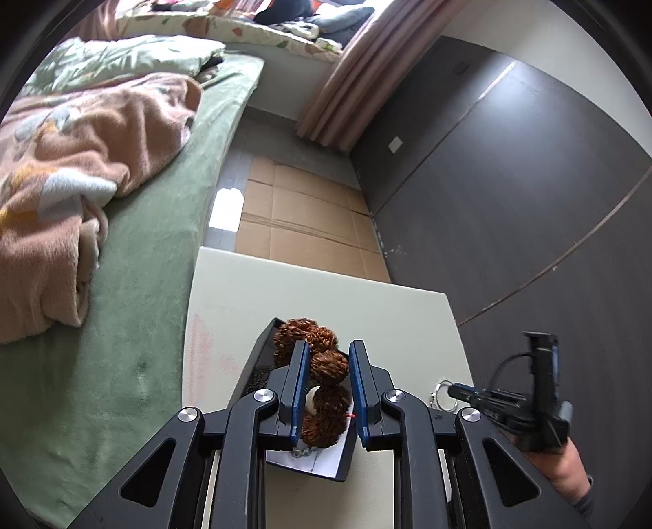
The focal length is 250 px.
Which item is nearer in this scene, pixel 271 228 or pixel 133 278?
pixel 133 278

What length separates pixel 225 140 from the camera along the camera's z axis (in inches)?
16.92

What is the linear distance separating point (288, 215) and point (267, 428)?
3.397 feet

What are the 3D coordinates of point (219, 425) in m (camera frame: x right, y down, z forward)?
(-0.035, 0.046, 0.066)

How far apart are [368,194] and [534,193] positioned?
0.96 meters

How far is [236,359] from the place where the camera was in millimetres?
225

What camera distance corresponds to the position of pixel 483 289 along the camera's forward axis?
0.71 meters

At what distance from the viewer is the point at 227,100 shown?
19.49 inches

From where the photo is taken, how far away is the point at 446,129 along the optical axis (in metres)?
0.89

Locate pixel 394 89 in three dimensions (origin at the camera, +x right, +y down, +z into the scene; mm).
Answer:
(420, -1222, 1190)

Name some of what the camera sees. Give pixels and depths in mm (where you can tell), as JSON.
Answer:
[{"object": "pink blanket", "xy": [61, 171]}, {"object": "dark wall", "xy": [509, 195], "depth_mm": 636}, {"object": "black jewelry box", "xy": [261, 358], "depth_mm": 178}, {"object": "green sheet", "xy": [135, 309], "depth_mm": 191}, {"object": "bangle", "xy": [442, 397]}]

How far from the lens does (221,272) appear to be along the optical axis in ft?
0.87

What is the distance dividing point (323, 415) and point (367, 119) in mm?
1691

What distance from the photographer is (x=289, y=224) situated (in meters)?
1.01

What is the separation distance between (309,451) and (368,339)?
6.43 inches

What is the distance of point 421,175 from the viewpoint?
3.373 feet

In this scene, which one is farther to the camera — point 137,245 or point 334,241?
point 334,241

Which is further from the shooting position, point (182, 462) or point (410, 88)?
point (410, 88)
